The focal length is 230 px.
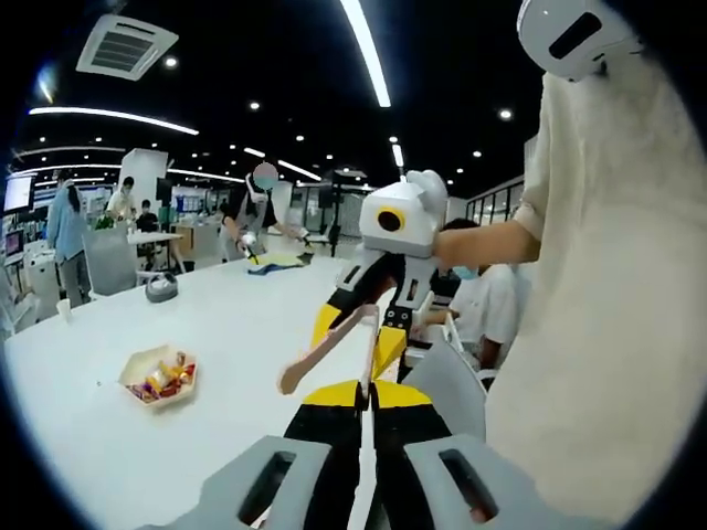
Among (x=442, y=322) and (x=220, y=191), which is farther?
(x=220, y=191)

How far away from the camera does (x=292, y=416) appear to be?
36.9cm

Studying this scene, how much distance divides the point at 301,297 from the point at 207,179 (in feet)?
18.68

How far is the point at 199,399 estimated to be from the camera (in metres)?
0.34

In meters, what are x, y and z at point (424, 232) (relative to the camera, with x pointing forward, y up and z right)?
(0.208, 0.036, 0.059)

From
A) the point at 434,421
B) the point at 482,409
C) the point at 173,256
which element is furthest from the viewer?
the point at 173,256

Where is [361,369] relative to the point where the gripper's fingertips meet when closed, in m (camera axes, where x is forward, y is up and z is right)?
(0.433, -0.196, 0.006)

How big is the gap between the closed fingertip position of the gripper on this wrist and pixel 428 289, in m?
0.11

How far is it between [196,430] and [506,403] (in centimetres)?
48.4

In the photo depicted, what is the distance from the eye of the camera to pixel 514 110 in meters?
1.87

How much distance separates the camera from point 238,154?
14.834 ft

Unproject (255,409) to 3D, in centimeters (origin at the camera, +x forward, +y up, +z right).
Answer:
(36.4, -26.6, -20.3)

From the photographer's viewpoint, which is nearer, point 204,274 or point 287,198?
point 204,274

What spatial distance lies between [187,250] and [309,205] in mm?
3043

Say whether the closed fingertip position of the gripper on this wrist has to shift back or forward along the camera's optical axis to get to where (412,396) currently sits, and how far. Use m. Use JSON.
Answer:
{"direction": "back", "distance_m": 0.039}

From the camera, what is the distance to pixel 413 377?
478mm

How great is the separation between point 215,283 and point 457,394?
1107 millimetres

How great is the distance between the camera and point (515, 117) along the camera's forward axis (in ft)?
6.58

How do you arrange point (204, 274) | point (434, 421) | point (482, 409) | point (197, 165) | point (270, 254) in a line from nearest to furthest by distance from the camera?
point (434, 421)
point (482, 409)
point (204, 274)
point (270, 254)
point (197, 165)

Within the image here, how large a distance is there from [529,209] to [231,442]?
2.134ft

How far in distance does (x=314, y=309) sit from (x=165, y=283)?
658 millimetres

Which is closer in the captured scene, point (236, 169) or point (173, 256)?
point (173, 256)

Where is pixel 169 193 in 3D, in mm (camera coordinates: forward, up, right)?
(2747, 1287, -3149)

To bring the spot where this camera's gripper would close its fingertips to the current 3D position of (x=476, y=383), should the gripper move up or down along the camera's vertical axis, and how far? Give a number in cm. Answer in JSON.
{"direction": "down", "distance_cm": 12.9}

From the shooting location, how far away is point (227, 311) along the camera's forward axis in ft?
2.42

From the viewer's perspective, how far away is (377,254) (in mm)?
246

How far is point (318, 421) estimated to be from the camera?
70 millimetres
